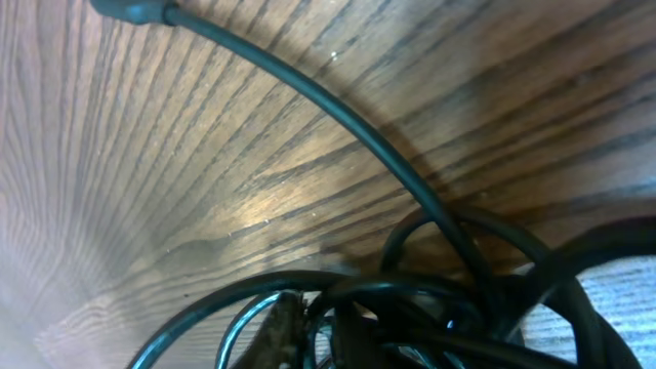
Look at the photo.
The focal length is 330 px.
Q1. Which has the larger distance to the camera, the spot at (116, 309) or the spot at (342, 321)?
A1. the spot at (116, 309)

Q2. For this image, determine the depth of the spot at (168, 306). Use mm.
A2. 197 mm

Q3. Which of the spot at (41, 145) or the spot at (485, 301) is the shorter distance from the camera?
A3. the spot at (485, 301)

